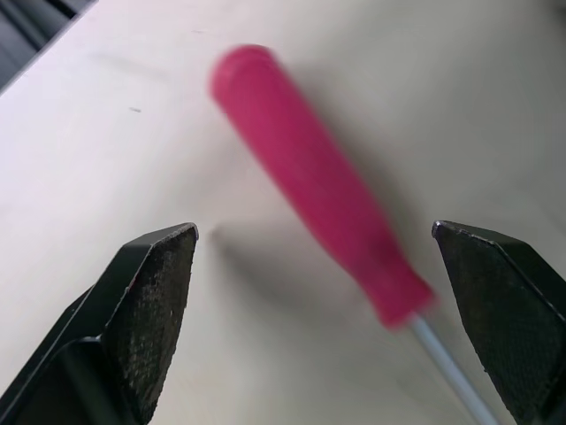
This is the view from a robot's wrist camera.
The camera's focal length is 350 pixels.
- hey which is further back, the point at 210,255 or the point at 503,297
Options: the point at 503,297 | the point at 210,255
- the point at 210,255
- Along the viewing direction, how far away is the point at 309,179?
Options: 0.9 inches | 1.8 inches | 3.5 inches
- 3.5 inches
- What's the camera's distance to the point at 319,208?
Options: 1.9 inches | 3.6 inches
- 3.6 inches
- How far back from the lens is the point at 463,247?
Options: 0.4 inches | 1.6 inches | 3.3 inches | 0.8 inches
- 3.3 inches
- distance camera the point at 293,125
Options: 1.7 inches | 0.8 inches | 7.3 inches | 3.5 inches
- 3.5 inches
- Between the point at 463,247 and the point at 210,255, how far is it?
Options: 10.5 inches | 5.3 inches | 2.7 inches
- 2.7 inches
